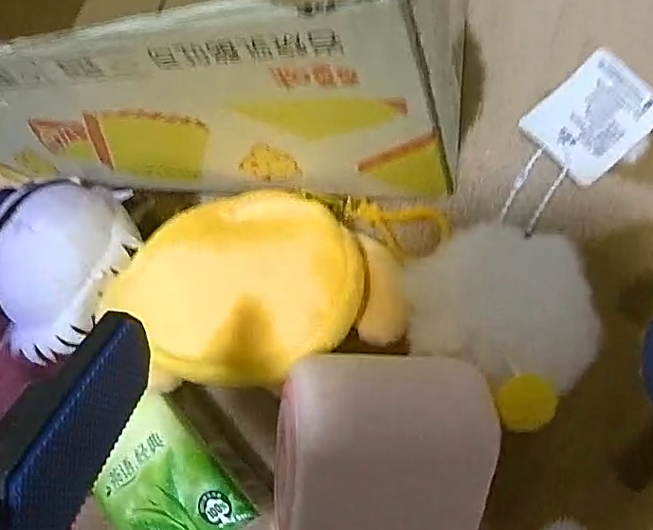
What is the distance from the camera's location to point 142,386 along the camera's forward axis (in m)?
0.109

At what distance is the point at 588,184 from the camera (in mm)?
204

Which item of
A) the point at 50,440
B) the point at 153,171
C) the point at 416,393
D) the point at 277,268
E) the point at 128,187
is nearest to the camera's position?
the point at 50,440

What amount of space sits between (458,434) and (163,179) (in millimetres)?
166

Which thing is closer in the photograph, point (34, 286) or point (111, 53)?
point (111, 53)

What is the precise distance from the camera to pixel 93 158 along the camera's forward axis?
0.237 metres

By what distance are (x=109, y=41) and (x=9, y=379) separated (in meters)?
0.151

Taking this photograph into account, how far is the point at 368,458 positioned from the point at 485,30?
194 millimetres

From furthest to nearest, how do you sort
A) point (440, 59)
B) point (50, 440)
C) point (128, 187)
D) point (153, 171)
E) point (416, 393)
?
point (128, 187) → point (153, 171) → point (440, 59) → point (416, 393) → point (50, 440)

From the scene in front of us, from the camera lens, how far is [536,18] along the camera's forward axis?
9.28 inches

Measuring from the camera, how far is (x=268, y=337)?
178 mm

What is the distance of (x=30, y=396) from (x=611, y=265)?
0.185m

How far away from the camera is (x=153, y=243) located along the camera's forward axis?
0.211 m

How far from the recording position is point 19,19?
281 millimetres

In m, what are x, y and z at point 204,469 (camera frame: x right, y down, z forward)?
(-0.042, 0.071, 0.189)

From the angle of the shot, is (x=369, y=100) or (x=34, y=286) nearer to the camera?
(x=369, y=100)

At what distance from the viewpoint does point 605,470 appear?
0.172 meters

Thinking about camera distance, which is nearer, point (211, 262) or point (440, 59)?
point (440, 59)

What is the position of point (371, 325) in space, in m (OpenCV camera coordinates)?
(0.014, 0.020, 0.192)

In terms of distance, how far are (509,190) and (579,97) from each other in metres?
0.051

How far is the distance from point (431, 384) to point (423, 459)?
2.0cm

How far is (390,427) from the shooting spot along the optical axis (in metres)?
0.141

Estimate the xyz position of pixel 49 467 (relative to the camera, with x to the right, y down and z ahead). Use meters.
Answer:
(-0.040, 0.031, 0.075)
